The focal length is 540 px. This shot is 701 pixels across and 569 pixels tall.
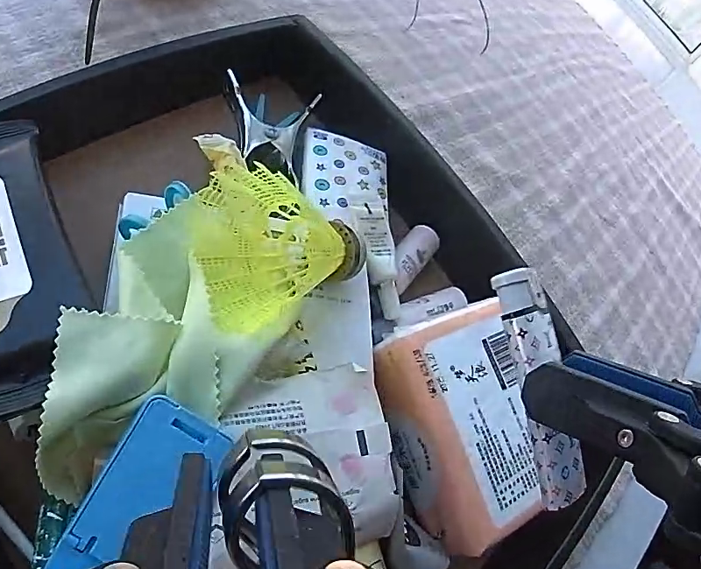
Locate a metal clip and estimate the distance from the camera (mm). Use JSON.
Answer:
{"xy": [278, 480], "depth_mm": 103}

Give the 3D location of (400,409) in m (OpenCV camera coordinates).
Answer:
(0.024, 0.056, 0.240)

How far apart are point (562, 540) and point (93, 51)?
0.401 metres

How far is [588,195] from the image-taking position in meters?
0.480

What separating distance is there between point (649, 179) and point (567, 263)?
281 mm

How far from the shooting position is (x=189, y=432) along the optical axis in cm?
16.9

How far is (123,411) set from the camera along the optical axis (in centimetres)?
16.2

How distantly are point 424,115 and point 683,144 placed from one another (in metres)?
0.592

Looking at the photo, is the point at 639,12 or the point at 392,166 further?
the point at 639,12

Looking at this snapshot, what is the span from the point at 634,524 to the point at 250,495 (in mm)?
363

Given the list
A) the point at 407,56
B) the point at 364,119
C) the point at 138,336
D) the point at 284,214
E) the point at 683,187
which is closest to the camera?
the point at 138,336

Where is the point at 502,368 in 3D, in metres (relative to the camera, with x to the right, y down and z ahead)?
(0.077, 0.040, 0.261)

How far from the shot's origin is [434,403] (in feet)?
0.774

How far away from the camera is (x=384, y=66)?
1.376 ft

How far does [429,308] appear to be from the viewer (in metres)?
0.292

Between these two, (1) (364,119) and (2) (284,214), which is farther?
(1) (364,119)

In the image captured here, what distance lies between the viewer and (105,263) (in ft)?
0.784

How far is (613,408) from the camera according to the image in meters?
0.137
